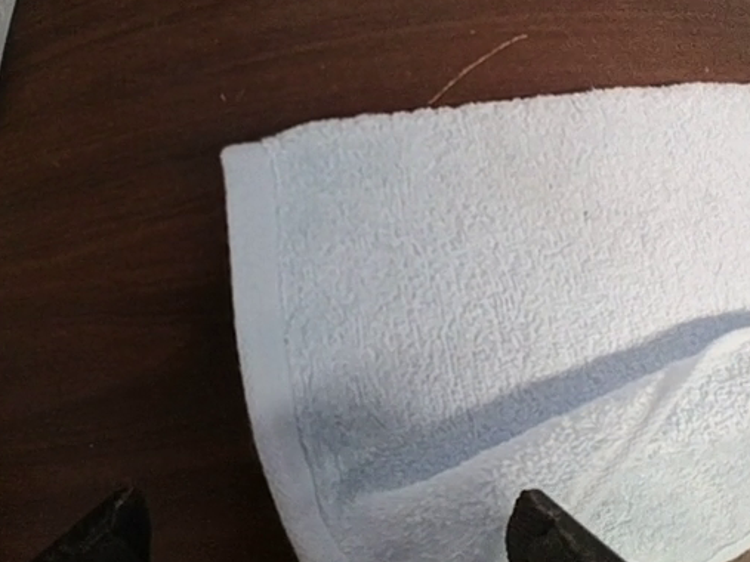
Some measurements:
### What advance is still needed to bring the fingertips level with the towel at pixel (499, 300) (inches)? Return JSON.
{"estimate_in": 2.1}

### L/R offset to the towel at pixel (499, 300) from the tips (inches)? Return JSON. Count right as positive.
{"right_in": 1.8}

### Please tell me if, in the camera image, the end effector must shift up or down to be aimed at the towel at pixel (499, 300). Return JSON.
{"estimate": "up"}

